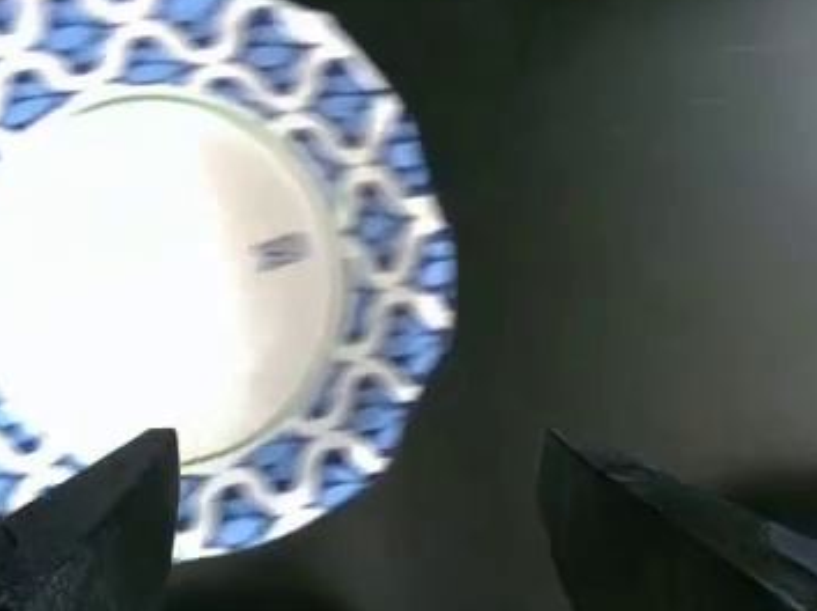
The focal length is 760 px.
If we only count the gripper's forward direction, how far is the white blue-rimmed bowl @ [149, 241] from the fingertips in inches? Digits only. 6.7
